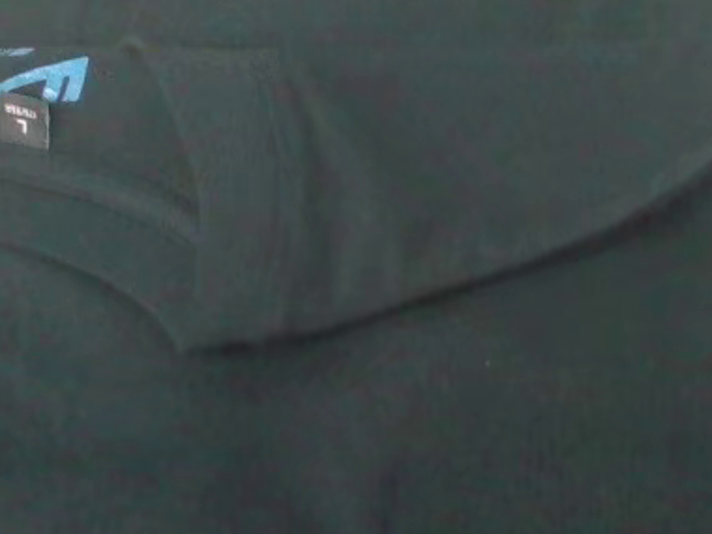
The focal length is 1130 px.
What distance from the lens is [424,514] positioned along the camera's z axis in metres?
0.241

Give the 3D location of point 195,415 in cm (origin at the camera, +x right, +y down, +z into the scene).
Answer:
(-3.9, 3.6, 27.4)

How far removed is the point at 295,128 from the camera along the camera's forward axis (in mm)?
302

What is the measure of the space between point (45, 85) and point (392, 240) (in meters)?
0.136

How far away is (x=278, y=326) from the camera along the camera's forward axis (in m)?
0.276

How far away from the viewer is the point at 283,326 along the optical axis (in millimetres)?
276

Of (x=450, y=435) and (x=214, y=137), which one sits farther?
(x=214, y=137)

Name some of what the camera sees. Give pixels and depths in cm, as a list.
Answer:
- little neck label [21, 118]: 34.8 cm

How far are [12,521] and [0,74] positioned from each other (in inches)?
5.85

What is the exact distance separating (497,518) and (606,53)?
4.61 inches

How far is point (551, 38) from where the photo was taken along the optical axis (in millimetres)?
286

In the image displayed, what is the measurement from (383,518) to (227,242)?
0.086 meters

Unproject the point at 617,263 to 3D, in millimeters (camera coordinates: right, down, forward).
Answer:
(59, -1, 253)

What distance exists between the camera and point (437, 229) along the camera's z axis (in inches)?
10.66

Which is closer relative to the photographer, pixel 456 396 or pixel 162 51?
pixel 456 396

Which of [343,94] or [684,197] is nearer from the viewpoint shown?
[684,197]

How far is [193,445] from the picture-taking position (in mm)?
270

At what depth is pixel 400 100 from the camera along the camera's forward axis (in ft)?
0.972
